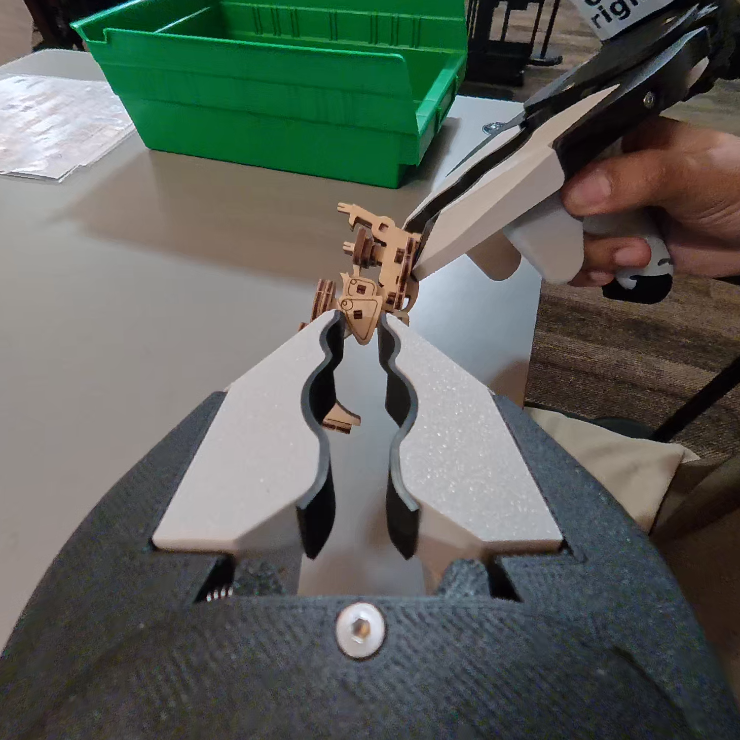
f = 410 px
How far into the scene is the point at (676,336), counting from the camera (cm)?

About 119.8 centimeters from the camera.

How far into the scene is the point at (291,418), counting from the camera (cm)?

About 8.8 centimeters from the camera.

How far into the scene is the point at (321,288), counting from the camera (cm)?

About 16.2 centimeters from the camera.

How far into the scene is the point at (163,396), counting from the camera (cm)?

About 22.9 centimeters from the camera.

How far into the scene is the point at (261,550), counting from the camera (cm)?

About 6.5 centimeters from the camera.

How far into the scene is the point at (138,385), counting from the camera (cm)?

About 23.4 centimeters from the camera.

